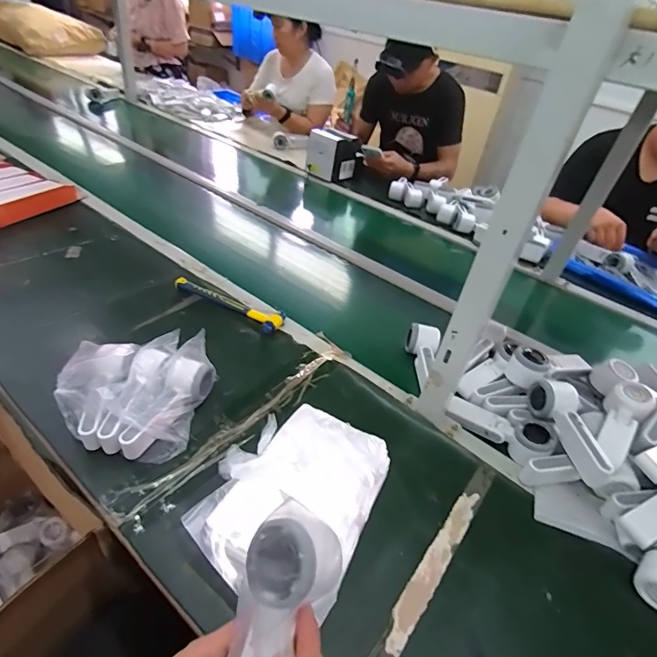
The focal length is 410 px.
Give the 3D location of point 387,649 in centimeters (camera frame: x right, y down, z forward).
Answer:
(6.2, 33.4, 43.1)

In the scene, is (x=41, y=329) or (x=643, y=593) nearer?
(x=643, y=593)

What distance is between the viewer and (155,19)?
2.166m

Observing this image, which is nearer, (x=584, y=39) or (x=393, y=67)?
(x=584, y=39)

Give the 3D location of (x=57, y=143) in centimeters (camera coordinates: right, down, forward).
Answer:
(-149.6, -102.2, 228.3)

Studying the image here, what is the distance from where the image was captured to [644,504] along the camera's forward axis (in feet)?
1.774

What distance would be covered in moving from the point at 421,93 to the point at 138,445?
5.377 ft

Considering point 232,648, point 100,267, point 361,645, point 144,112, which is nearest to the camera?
point 232,648

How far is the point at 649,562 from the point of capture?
50.1cm

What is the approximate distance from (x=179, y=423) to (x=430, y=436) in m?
0.376

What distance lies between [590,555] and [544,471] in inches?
4.28

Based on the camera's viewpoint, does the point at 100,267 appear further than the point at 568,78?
Yes

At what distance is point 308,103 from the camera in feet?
6.444

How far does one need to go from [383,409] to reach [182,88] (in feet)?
6.934

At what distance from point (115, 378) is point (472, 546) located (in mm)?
532

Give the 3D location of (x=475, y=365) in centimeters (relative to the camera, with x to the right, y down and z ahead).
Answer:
(26.9, 6.8, 75.5)

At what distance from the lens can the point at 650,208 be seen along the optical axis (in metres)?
1.378

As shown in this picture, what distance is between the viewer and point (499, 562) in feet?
1.692

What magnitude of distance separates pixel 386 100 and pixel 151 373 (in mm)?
1540

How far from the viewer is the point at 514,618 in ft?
1.555

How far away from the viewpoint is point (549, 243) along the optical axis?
1166mm

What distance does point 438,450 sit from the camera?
620 millimetres

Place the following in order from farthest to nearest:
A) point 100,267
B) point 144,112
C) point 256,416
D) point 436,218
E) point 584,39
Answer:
point 144,112 → point 436,218 → point 100,267 → point 256,416 → point 584,39
